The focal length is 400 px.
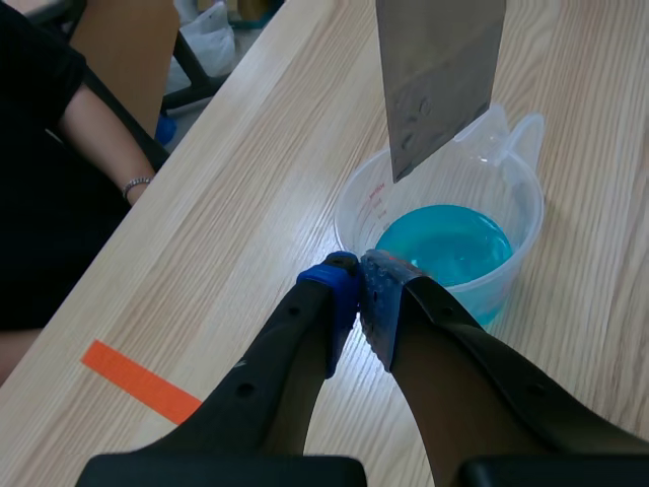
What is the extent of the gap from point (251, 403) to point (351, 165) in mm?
291

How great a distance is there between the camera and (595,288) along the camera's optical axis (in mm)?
228

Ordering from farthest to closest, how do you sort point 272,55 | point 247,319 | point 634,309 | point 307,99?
1. point 272,55
2. point 307,99
3. point 247,319
4. point 634,309

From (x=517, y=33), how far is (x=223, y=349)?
0.367m

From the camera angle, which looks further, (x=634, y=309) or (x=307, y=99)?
(x=307, y=99)

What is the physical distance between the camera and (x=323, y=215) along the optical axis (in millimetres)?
316

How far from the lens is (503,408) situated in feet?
0.201

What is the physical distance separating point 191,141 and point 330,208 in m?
0.198

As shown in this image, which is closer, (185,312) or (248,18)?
(185,312)

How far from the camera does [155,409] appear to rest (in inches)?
10.85

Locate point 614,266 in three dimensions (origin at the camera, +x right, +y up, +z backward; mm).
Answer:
(168, -9, -231)

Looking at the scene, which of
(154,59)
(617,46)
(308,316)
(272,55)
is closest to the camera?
(308,316)

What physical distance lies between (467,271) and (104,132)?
583 mm

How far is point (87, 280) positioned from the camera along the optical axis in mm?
363

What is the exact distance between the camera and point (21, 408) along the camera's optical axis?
0.312 metres

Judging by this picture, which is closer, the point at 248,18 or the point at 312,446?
the point at 312,446

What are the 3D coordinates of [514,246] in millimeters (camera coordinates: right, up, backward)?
(100, 3, -213)

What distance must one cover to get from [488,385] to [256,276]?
0.255 metres

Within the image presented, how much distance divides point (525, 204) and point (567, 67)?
0.206m

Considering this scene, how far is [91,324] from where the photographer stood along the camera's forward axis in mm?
334

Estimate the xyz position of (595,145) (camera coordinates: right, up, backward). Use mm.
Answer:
(187, 74, -274)

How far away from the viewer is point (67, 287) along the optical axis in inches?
19.46

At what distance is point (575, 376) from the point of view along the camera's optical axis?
20.9 cm
